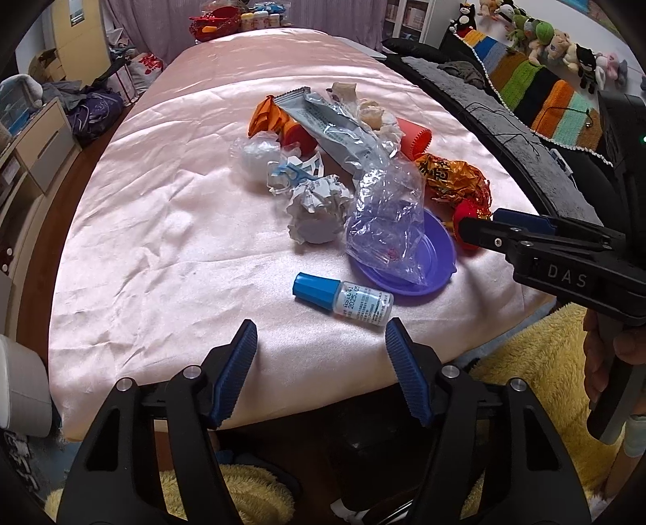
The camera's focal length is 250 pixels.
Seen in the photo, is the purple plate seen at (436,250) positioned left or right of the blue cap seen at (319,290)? right
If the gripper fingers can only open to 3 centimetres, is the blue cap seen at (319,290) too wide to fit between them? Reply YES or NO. NO
